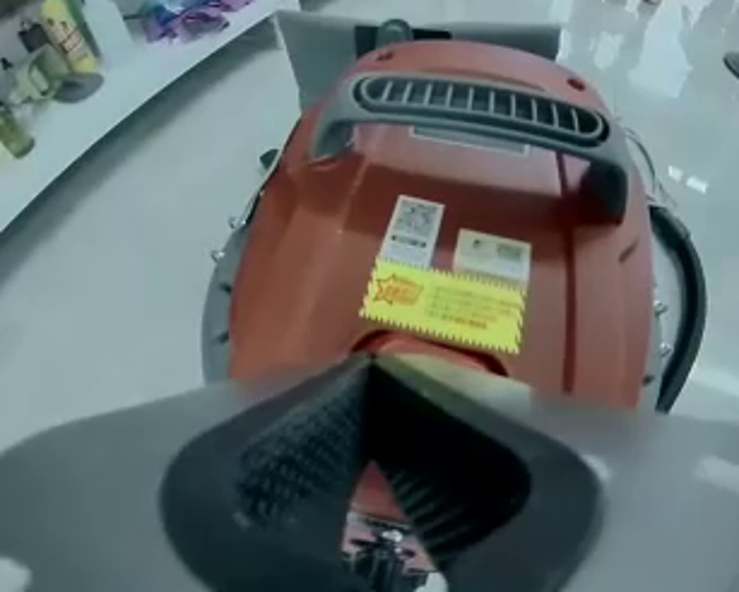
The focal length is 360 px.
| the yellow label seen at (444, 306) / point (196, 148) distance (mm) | 831 |
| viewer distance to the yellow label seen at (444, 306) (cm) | 14.1 |
